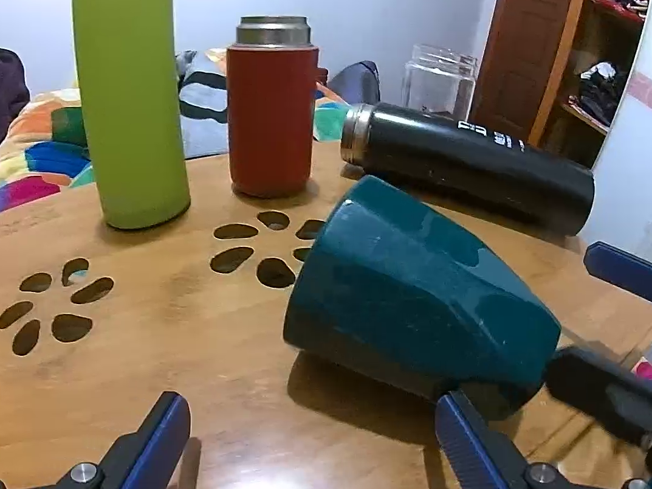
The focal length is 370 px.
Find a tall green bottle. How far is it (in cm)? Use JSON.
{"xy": [129, 106], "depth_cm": 17.4}
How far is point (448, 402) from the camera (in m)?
0.104
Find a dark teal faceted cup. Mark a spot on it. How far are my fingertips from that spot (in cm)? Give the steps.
Where the fingertips would meet: at (313, 395), depth ≈ 13.1 cm
Dark teal faceted cup: at (410, 301), depth ≈ 11.2 cm
Ahead = object depth - fingertip depth = 11.2 - 13.1 = -1.9 cm
Right of the fingertips ≈ 3.0 cm
Down from the fingertips ≈ -3.4 cm
Total distance = √(ahead² + right² + down²) = √((-1.9)² + 3.0² + (-3.4)²) = 4.9 cm
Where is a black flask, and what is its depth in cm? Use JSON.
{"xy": [465, 167], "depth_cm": 25.5}
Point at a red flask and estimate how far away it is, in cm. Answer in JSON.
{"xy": [271, 106], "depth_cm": 21.5}
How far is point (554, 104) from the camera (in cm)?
112.1
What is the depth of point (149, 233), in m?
0.226
